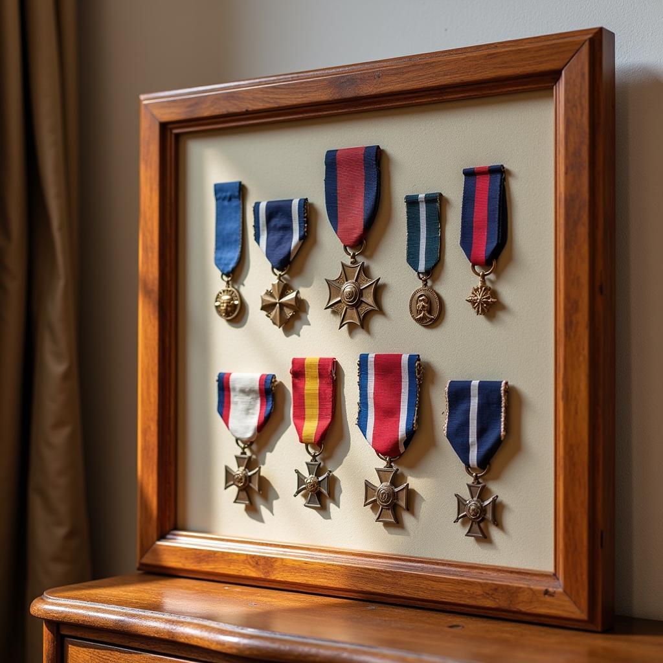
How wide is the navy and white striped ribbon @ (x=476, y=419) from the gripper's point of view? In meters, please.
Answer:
Roughly 0.03 m.
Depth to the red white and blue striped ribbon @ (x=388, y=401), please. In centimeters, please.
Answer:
74 cm, roughly.
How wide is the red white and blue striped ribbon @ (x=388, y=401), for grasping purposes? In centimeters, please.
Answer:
3 cm
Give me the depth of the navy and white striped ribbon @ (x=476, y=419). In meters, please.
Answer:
I'd estimate 0.72 m.
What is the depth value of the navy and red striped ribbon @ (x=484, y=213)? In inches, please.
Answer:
It's about 28 in away.
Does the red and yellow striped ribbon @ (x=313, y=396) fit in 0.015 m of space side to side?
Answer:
Nope
